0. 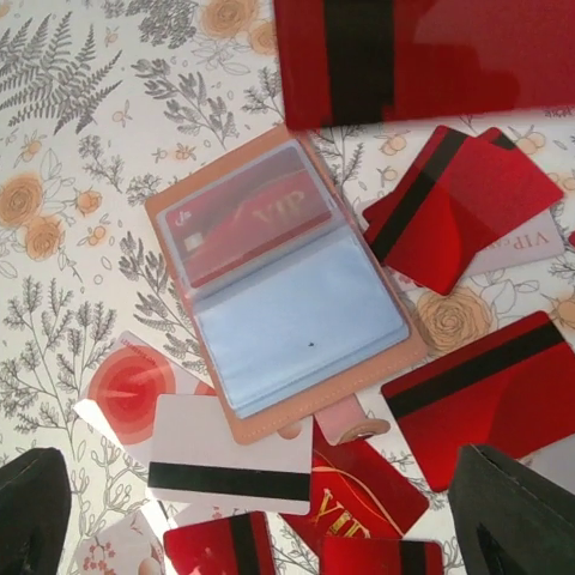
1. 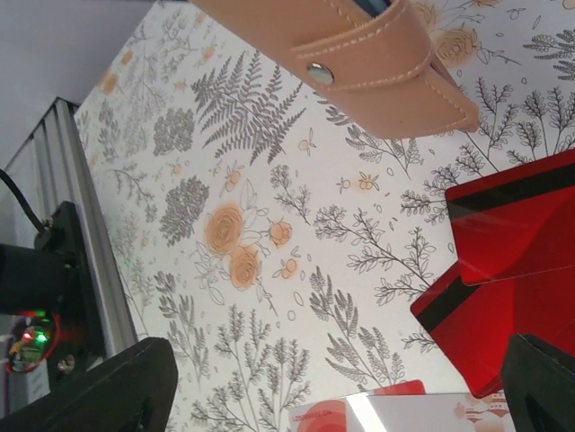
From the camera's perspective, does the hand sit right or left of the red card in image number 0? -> left
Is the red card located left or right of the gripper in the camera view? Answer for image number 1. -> right
